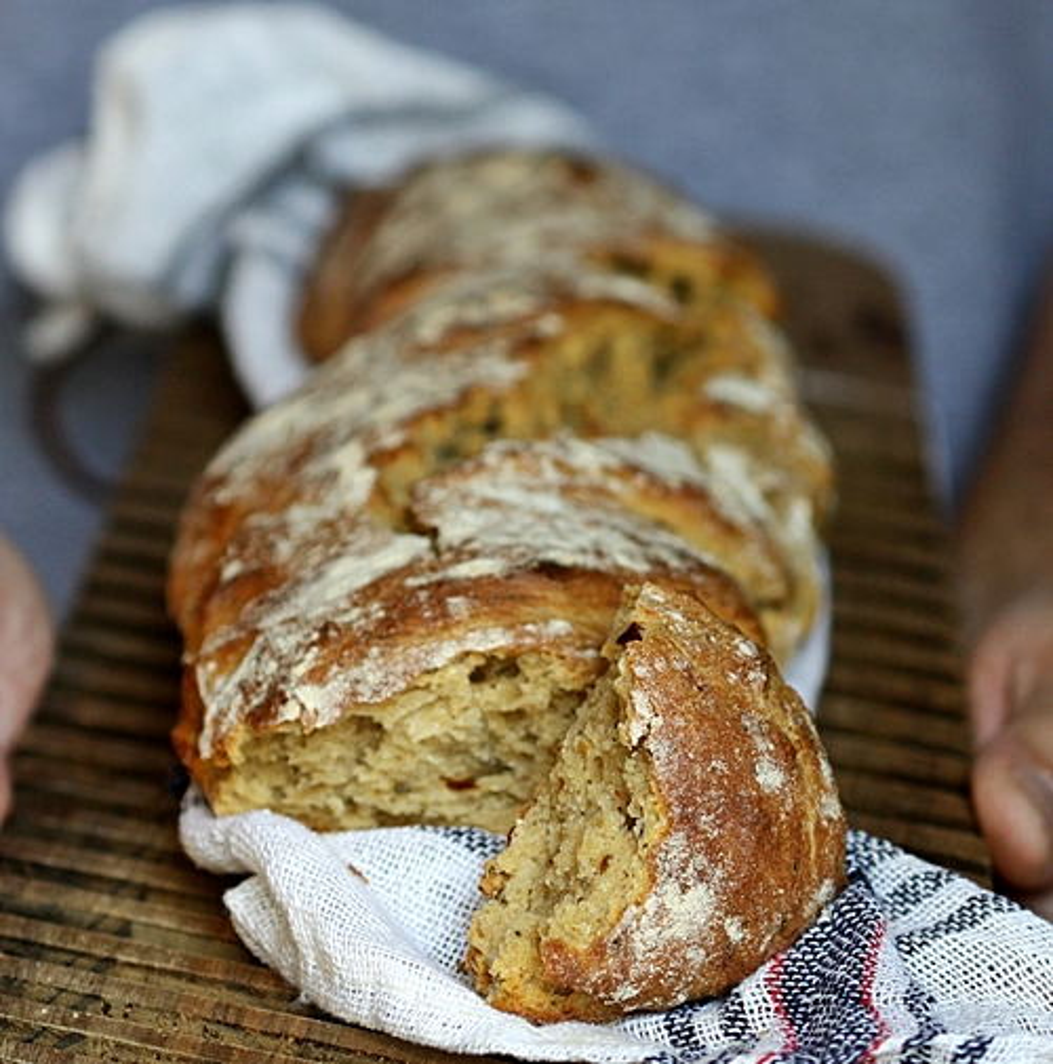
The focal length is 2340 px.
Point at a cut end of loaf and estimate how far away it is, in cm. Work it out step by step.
Location: (662, 831)
Opposite edges: (552, 1020), (759, 649)
Apparent span = √((759 − 552)² + (1020 − 649)²) = 425 px
True span ≈ 8.6 cm
Distance = focal length × true span ÷ apparent span = 2340 × 8.6 ÷ 425 = 47.4 cm
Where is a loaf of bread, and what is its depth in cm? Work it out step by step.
Location: (517, 567)
Opposite edges: (447, 163), (618, 1010)
Apparent span = √((618 − 447)² + (1010 − 163)²) = 864 px
True span ≈ 19.8 cm
Distance = focal length × true span ÷ apparent span = 2340 × 19.8 ÷ 864 = 53.6 cm
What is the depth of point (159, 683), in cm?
60.9
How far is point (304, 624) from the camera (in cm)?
51.7
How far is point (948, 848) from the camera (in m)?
0.554
